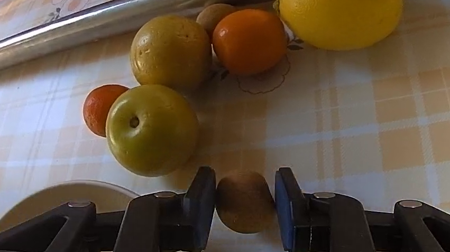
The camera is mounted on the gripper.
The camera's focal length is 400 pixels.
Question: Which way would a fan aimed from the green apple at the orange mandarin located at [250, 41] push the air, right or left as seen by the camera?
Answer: Right.

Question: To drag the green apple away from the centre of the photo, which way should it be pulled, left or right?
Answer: Left.

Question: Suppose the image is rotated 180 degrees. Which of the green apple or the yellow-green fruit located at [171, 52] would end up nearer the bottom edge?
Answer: The yellow-green fruit.

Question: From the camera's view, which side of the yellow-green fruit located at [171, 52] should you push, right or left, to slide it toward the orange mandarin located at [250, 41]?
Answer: Left.

